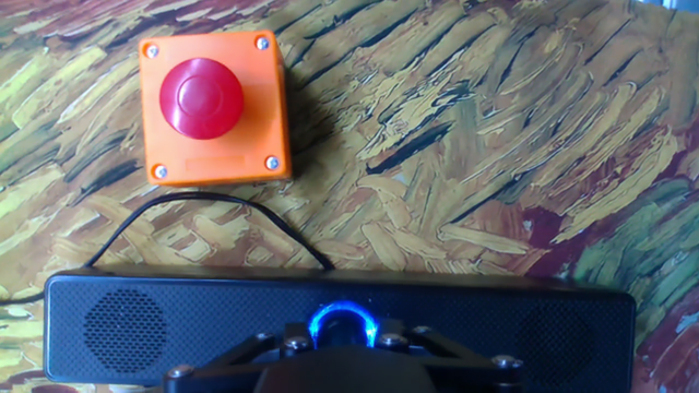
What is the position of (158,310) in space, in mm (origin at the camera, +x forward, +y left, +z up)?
(266, 104, -64)

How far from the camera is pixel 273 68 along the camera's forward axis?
0.264 metres

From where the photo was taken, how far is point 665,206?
328 mm

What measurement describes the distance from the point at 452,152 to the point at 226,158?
14.8 centimetres

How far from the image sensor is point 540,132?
0.328 meters

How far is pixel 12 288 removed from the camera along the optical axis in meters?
0.316

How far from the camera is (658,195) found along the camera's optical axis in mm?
328

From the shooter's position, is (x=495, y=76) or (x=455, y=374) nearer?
(x=455, y=374)

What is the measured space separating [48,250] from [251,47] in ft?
0.621

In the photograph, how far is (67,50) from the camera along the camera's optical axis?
0.323 metres

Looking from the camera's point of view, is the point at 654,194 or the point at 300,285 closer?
the point at 300,285

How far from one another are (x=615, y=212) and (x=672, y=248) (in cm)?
4.4

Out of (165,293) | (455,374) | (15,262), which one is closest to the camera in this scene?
(455,374)

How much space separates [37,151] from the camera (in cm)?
32.0

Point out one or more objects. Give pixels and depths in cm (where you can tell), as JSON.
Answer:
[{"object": "thin black cable", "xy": [217, 197]}, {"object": "speaker", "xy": [132, 321], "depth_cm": 26.5}, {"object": "red push button", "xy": [213, 104], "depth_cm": 23.8}, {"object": "knob", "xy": [344, 325], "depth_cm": 26.2}]

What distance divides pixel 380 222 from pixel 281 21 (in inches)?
5.84

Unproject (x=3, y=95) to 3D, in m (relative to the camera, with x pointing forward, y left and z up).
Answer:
(0.321, 0.227, 0.063)

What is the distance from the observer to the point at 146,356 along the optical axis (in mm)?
266
